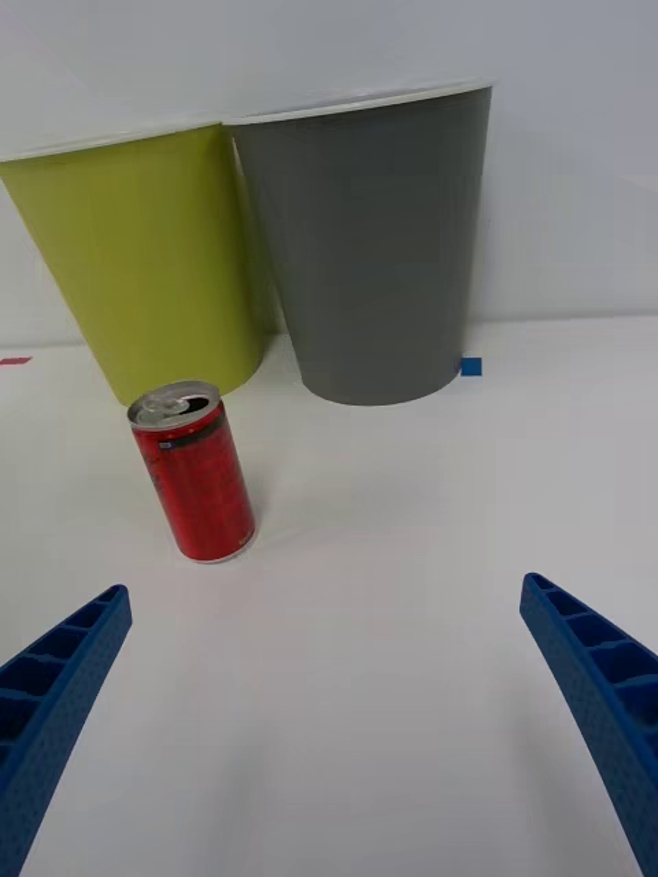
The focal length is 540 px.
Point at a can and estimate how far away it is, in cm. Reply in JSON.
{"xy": [192, 473], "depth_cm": 29.5}
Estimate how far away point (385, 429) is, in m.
0.44
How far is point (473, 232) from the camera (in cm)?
42.9
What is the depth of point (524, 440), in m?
0.40
